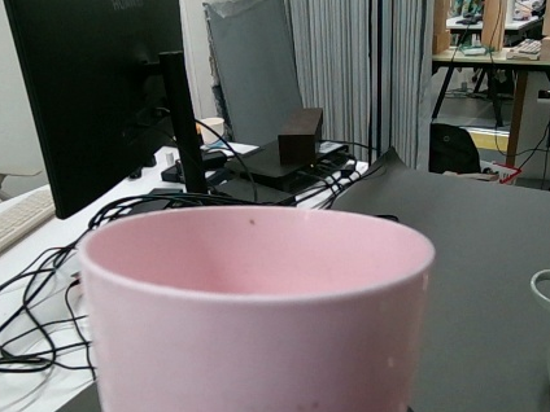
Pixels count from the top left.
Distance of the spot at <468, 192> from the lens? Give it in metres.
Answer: 1.029 m
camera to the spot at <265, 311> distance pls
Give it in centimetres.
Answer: 9.3 cm
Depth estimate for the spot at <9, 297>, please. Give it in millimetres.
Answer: 836 mm
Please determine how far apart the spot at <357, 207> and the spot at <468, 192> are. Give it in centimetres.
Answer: 24.2 cm
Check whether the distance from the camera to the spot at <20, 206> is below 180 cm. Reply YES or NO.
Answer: YES
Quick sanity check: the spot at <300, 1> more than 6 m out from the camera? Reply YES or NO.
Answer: NO
